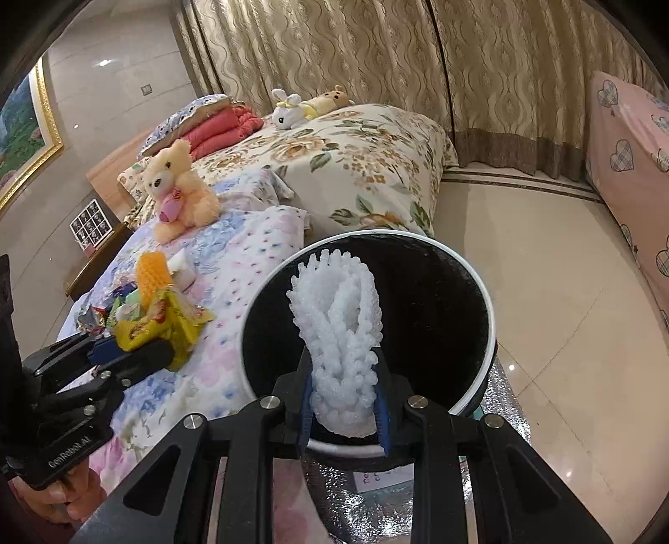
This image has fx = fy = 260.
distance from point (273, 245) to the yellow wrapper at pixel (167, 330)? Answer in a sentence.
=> A string stretched from point (273, 245) to the yellow wrapper at pixel (167, 330) would measure 18.4cm.
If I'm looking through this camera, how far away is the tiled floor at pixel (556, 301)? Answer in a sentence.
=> The distance between the lens and the tiled floor at pixel (556, 301) is 64.1cm.
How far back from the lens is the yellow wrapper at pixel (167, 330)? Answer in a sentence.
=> From the viewpoint of this photo, the yellow wrapper at pixel (167, 330) is 23.6cm away.
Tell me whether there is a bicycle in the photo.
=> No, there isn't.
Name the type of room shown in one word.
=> Bedroom
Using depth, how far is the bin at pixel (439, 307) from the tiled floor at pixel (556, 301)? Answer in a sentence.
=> The distance of the bin at pixel (439, 307) from the tiled floor at pixel (556, 301) is about 74.9cm.
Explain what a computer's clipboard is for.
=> It temporarily holds copied or cut content so that it can be pasted elsewhere.
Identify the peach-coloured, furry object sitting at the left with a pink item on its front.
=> It is a teddy bear.
